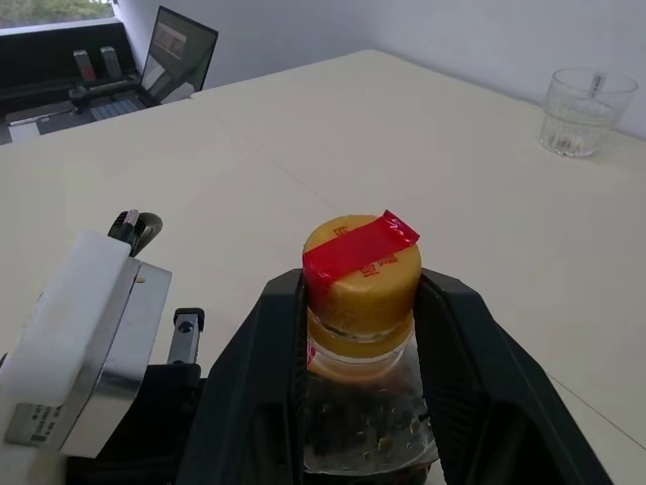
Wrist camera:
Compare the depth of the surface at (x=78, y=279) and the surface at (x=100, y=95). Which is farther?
the surface at (x=100, y=95)
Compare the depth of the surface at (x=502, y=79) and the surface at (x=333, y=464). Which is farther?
the surface at (x=502, y=79)
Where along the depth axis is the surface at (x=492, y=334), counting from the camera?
~2.7 in
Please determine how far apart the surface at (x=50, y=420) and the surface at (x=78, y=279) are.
~1.2 in
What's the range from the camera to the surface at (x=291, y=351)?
~2.6 in
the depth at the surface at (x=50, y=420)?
~3.3 in
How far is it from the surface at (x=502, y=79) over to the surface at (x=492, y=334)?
~25.7 in
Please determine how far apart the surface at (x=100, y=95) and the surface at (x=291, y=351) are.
~43.2 in
